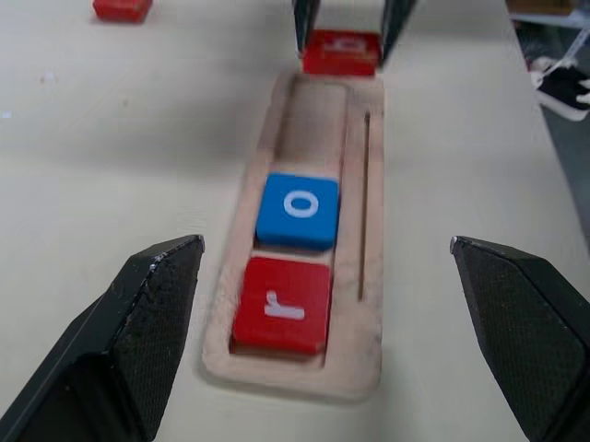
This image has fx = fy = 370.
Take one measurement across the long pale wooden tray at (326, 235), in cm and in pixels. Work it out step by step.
Actual size ~ 6.1 cm
Endpoints: (233, 229), (382, 240)
Size in the image = sqrt((382 - 233)**2 + (240 - 229)**2) = 149 px
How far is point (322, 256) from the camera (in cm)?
14.5
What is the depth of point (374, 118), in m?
0.189
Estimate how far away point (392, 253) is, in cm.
15.0
